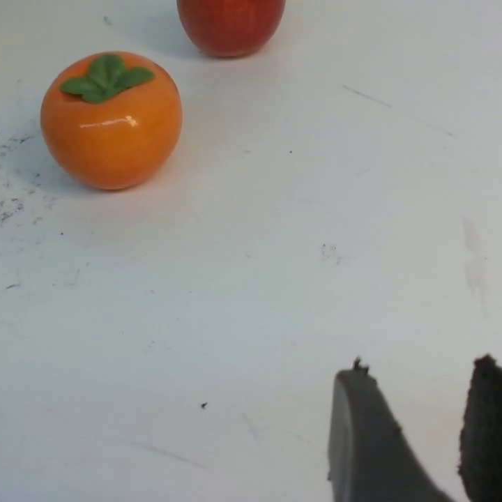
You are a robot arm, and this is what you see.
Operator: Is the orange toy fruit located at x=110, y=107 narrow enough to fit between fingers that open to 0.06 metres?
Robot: No
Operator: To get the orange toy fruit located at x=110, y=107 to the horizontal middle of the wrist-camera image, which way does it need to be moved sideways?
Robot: Right
